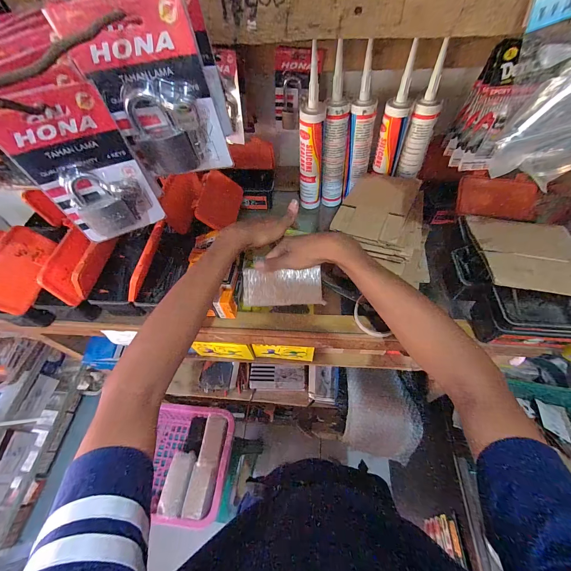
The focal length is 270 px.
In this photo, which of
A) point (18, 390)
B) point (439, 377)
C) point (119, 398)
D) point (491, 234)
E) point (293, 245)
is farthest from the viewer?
point (18, 390)

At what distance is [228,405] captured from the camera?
1.341 meters

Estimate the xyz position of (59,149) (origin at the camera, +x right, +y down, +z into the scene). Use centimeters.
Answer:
(-14.8, -8.9, 17.7)

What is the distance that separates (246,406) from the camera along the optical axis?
1.337 meters

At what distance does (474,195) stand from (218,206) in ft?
1.634

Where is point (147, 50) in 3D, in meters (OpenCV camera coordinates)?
(-0.090, -0.154, 0.177)

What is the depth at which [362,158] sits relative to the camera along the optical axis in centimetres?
54.7

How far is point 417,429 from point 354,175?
636mm

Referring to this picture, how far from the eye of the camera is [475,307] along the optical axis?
17.69 inches

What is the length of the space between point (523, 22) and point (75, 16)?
305 mm

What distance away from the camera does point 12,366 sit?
0.981 m

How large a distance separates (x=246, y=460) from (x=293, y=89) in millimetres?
1397

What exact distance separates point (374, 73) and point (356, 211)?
26.4 cm

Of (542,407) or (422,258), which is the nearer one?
(422,258)

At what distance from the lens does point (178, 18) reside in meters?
0.165

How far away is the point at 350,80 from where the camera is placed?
47.1cm

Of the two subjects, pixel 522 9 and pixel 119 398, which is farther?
pixel 119 398

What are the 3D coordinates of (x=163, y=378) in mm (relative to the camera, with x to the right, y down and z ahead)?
(-146, 112, 325)

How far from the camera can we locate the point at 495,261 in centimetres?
39.6

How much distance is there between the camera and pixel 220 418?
91.0 centimetres

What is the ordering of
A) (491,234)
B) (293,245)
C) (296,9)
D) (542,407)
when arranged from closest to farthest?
1. (296,9)
2. (293,245)
3. (491,234)
4. (542,407)

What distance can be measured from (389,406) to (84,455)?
67.5 cm

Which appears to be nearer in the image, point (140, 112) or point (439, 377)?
point (140, 112)
